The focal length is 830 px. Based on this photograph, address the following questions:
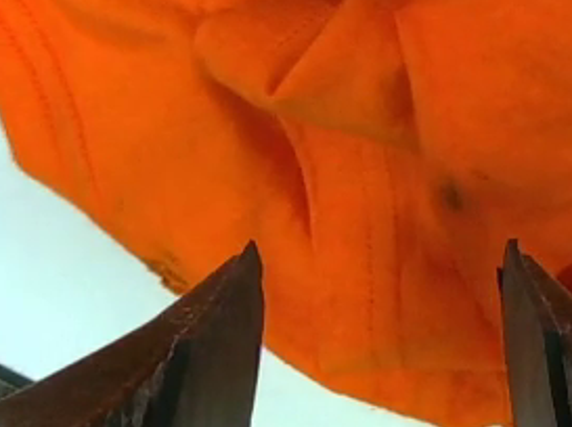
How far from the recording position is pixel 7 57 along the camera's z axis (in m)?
0.225

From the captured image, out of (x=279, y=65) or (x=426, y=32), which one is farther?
(x=279, y=65)

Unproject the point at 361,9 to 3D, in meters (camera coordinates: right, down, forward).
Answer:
(0.015, -0.039, 0.156)

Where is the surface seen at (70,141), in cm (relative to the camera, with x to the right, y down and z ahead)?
(-5.5, -1.9, 22.3)

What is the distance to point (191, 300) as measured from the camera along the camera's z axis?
0.127m

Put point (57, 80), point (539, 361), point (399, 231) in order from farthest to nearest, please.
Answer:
point (57, 80), point (399, 231), point (539, 361)

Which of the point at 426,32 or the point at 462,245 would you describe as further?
the point at 462,245

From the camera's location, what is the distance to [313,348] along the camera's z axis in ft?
0.707

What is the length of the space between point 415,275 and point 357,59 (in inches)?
2.38

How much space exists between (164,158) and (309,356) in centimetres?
6.3

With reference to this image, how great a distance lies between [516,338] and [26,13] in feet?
0.506

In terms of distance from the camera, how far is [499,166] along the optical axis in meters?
0.153

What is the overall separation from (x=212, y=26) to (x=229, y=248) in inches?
2.28

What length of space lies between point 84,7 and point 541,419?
15.4cm

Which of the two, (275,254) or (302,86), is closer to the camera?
(302,86)

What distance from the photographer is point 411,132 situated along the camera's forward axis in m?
0.167

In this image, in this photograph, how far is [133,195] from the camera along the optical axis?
0.217m

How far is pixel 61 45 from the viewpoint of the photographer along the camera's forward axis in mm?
219

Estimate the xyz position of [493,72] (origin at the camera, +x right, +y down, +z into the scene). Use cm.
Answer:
(3.7, -2.5, 14.4)

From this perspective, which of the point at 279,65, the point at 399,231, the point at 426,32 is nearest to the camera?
the point at 426,32

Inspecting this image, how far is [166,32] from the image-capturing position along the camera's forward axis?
0.205 metres

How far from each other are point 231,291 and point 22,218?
14.4cm

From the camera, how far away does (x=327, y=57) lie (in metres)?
0.162
